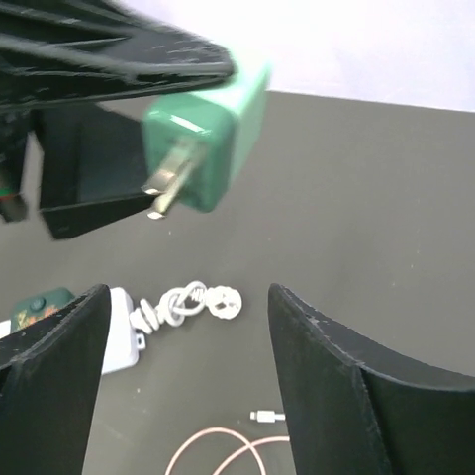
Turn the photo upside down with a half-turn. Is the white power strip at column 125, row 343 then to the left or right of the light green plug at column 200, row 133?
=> Right.
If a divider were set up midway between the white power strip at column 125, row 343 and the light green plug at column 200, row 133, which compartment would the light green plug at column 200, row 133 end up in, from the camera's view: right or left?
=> Right.
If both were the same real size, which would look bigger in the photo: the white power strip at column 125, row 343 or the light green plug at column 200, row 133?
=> The light green plug.
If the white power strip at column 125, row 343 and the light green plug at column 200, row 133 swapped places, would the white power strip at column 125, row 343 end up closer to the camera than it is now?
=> Yes.
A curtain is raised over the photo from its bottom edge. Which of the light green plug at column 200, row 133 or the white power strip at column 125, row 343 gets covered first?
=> The white power strip.
